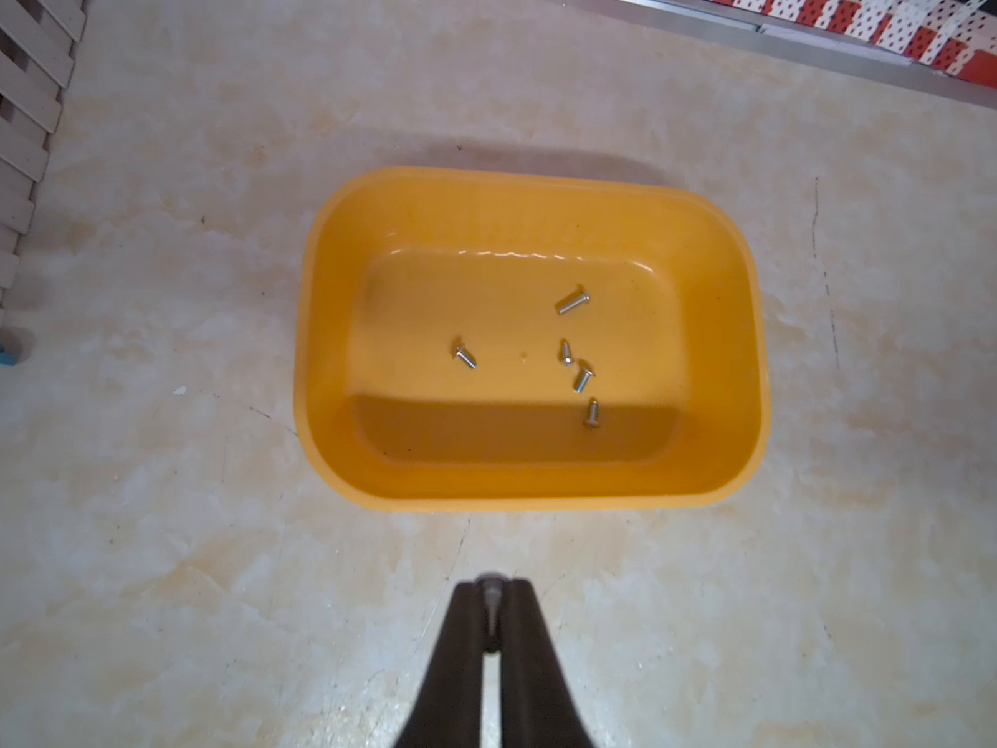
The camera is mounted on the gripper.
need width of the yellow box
About 6.4 inches
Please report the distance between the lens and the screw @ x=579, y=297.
About 11.2 inches
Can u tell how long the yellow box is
About 9.6 inches
